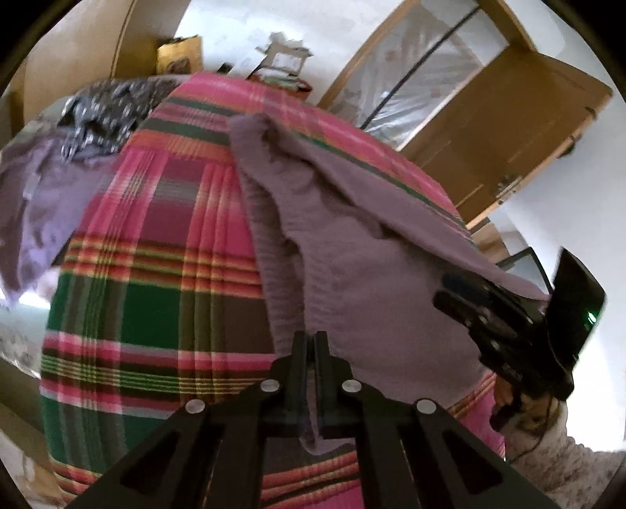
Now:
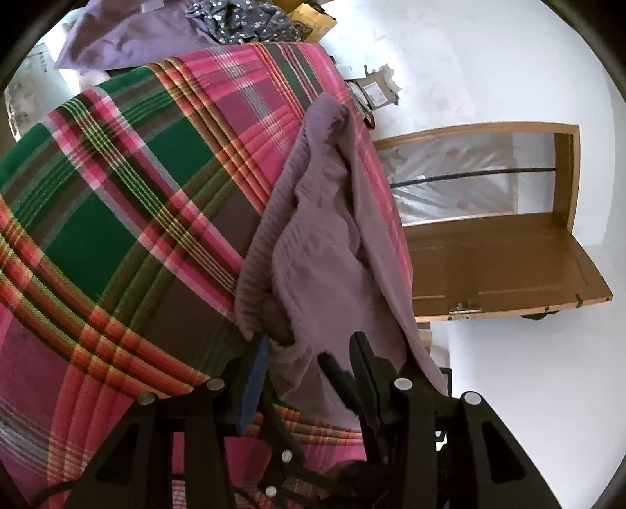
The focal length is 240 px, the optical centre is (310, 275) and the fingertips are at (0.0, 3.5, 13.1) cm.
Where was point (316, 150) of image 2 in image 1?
[269, 177]
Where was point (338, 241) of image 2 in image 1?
[358, 243]
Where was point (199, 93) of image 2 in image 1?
[120, 246]
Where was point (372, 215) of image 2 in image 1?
[368, 186]
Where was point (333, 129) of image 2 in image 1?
[268, 142]
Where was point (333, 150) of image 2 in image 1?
[285, 160]
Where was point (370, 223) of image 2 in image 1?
[372, 196]
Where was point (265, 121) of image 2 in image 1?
[200, 201]
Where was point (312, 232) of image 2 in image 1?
[330, 264]
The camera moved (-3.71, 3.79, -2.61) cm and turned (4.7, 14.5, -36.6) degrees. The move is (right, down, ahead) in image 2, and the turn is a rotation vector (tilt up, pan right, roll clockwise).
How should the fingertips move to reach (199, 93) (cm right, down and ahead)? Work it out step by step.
In image 1: (120, 246)
Lens distortion: large, but it has little effect on this depth
With the camera's turn undone = (120, 246) rotated by (-4.7, -14.5, 36.6) degrees = (76, 107)
Disparity in x = 76 - 199 = -123 px
Pixels from centre = 76 - 310 = -234 px
Depth = (focal length · move right - pixels from centre · move ahead) / disparity = (240 · (-3.71) - (-234) · (-2.61)) / (-123) = (-890.4 - 610.74) / (-123) = -1501.14 / (-123) = 12.2 cm
Right of the camera ≈ -8.0 cm
Down from the camera ≈ -13.1 cm
From the fingertips = (right, down, depth) - fingertips = (-8.0, -13.1, 12.2) - (0.0, 3.5, 13.1) = (-8.0, -16.6, -0.9) cm
Between the fingers? no
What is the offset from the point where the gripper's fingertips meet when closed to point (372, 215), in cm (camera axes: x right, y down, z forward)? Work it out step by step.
In image 1: (368, 186)
Lens distortion: too large to triangulate
Estimated depth ≈ 29.6 cm
Right of the camera ≈ 8.0 cm
Down from the camera ≈ -7.8 cm
From the fingertips = (right, down, depth) - fingertips = (8.0, -7.8, 29.6) - (0.0, 3.5, 13.1) = (8.0, -11.3, 16.5) cm
Between the fingers? no
